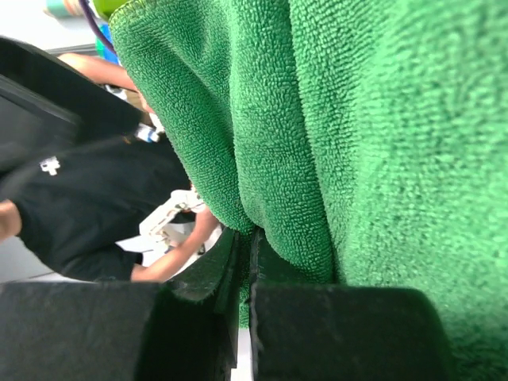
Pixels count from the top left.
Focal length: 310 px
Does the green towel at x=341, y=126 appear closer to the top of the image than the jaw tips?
Yes.

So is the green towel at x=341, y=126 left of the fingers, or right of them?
For the green towel, it's right.

